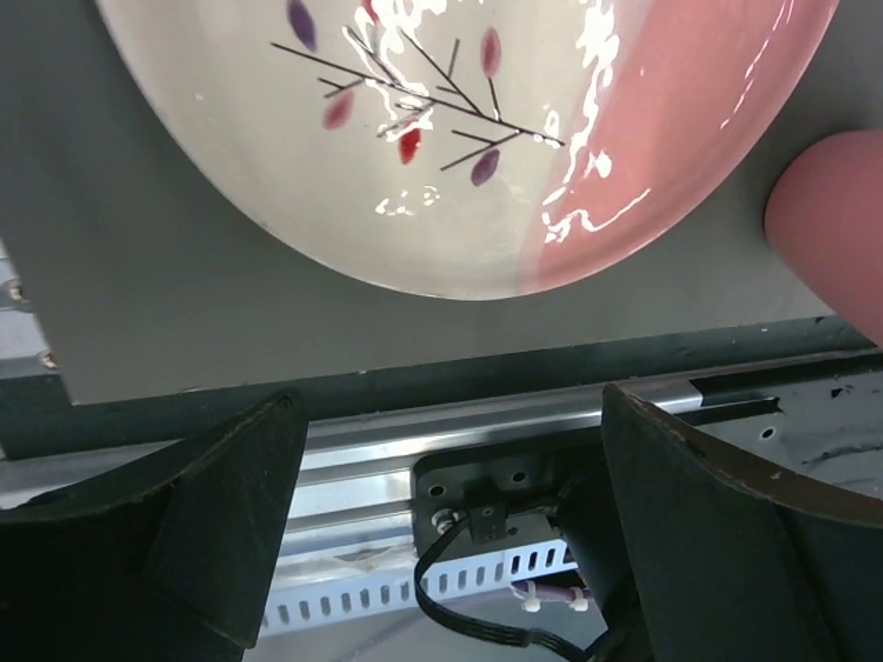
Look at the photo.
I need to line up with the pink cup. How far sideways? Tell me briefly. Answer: Probably 13.3 cm right.
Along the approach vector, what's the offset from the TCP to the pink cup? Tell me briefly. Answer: Around 7.8 cm to go.
